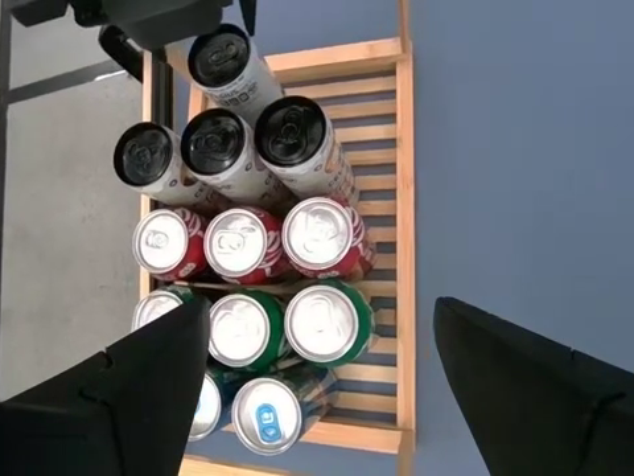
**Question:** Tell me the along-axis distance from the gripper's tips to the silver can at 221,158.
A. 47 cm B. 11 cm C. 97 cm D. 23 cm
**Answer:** D. 23 cm

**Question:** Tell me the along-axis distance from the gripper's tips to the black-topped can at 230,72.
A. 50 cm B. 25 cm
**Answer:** B. 25 cm

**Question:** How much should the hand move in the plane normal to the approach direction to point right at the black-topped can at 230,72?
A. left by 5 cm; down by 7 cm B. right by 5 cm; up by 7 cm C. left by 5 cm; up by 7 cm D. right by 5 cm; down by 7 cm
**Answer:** C. left by 5 cm; up by 7 cm

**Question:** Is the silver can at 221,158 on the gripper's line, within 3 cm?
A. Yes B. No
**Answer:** B. No

